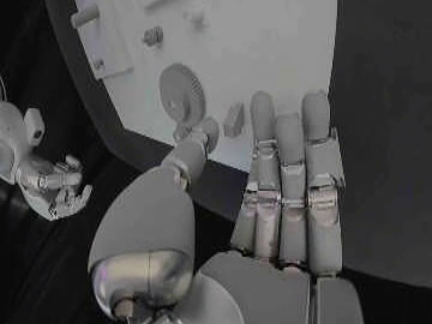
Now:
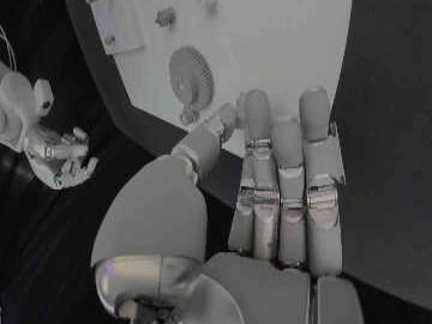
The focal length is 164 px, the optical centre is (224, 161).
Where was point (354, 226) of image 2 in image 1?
[356, 224]
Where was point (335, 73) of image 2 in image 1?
[326, 74]
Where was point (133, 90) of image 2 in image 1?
[124, 113]
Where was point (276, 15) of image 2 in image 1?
[263, 23]
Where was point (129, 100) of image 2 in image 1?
[120, 123]
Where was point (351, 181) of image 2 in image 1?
[349, 180]
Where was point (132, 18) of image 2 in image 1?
[120, 40]
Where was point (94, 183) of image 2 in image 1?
[89, 211]
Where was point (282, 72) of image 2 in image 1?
[273, 80]
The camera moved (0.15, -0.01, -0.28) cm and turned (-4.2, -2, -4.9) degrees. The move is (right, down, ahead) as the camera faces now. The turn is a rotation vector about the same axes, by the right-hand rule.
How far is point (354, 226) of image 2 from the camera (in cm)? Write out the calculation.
Match in image 1: (356, 224)
Lens distortion: too large to triangulate
Depth ≈ 16.4 cm
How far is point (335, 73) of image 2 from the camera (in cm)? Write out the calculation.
Match in image 1: (326, 74)
Lens distortion: too large to triangulate
Depth ≈ 9.6 cm
